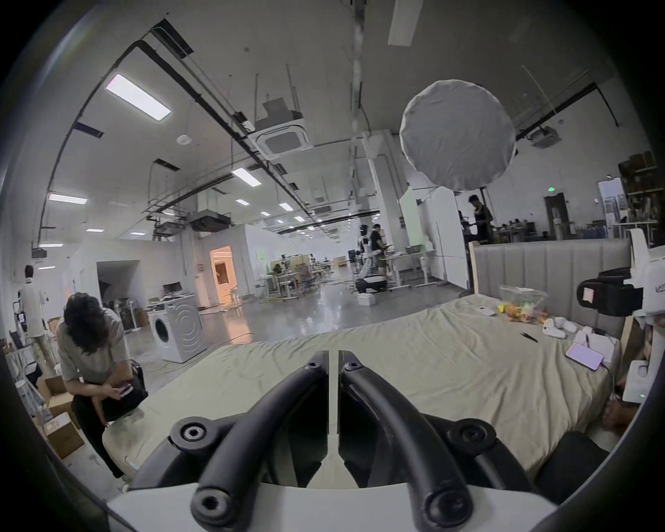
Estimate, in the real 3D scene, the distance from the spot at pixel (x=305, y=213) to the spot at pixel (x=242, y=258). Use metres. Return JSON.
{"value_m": 3.13}
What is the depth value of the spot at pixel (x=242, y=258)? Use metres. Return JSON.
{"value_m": 6.89}
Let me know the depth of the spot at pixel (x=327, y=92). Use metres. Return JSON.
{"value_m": 3.77}
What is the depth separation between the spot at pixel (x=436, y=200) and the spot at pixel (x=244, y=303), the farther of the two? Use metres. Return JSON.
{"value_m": 3.20}
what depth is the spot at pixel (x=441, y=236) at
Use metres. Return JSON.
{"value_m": 3.29}
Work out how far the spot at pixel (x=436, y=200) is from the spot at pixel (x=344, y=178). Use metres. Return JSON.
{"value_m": 5.77}
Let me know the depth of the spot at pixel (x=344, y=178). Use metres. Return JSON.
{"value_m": 8.05}
